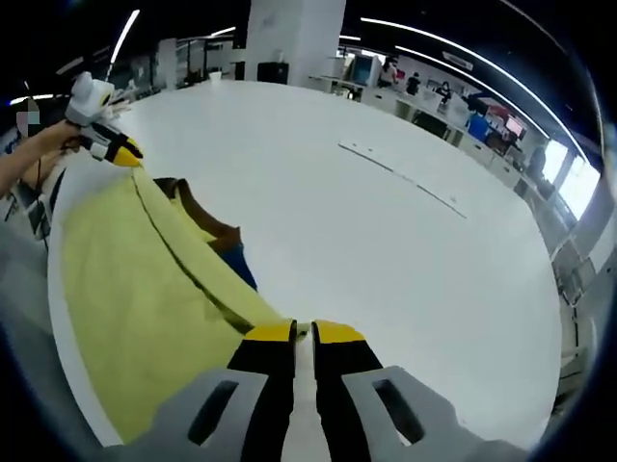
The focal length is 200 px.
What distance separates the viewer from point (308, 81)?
2.32 m

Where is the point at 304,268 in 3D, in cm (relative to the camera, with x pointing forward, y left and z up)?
(18.6, 0.1, -3.4)

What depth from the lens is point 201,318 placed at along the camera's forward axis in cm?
13.8

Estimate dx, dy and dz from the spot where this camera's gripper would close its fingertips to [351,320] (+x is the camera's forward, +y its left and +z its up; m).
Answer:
(0.028, -0.028, -0.019)

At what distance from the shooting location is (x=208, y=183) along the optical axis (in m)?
0.26

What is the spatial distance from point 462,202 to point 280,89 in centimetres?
96.1

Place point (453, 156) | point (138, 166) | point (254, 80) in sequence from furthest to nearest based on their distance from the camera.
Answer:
1. point (254, 80)
2. point (453, 156)
3. point (138, 166)

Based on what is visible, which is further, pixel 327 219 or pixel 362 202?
pixel 362 202

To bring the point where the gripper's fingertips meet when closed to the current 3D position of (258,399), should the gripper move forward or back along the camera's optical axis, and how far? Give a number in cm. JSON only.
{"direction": "back", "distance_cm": 8.2}

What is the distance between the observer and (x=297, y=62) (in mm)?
1979

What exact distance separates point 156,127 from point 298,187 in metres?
0.51

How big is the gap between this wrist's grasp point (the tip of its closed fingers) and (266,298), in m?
0.05

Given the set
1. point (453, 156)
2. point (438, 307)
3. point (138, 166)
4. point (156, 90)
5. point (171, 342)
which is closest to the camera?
point (171, 342)

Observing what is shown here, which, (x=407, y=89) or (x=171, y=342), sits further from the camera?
(x=407, y=89)

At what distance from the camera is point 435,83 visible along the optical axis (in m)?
3.81

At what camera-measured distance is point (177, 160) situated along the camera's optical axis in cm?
29.5

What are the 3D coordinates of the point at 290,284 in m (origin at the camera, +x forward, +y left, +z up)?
(0.173, 0.012, -0.046)

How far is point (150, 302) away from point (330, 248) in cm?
18.2

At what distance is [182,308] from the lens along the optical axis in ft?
0.46

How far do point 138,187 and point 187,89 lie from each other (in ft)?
4.07

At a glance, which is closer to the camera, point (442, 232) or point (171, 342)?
point (171, 342)

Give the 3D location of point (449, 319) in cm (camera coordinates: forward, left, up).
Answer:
(15.7, -15.0, -9.1)

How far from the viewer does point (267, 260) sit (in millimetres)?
186

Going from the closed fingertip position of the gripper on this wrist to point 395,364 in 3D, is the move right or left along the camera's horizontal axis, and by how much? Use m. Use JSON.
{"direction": "right", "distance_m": 0.063}

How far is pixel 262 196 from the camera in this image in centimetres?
24.7

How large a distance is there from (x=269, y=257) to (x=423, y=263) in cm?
17.2

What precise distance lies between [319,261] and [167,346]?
159mm
